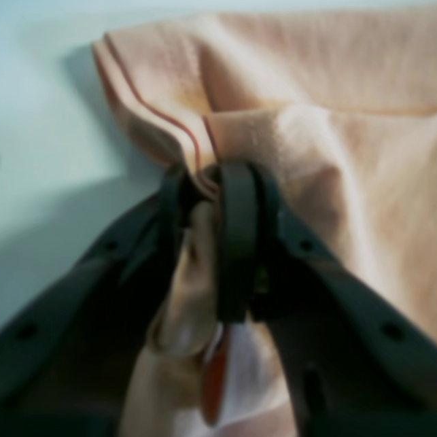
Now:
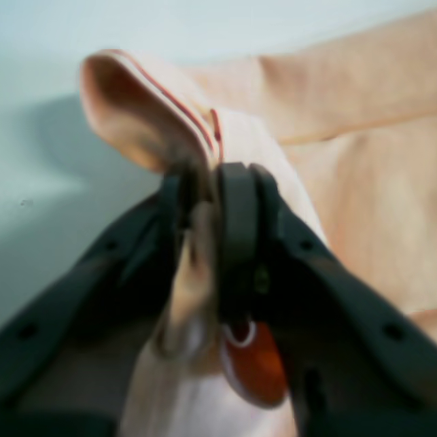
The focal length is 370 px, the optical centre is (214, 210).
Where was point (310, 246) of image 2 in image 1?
on the gripper
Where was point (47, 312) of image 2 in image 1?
on the gripper
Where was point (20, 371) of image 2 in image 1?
on the gripper
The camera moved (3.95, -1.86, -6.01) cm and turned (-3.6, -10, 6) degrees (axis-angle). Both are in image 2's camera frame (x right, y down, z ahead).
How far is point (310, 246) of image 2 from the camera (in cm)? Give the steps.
In image 1: it moves with the camera, so can't triangulate
Depth by eye ≈ 8.9 cm
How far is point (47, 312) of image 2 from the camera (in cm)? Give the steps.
In image 1: it moves with the camera, so can't triangulate
Depth by eye ≈ 6.6 cm
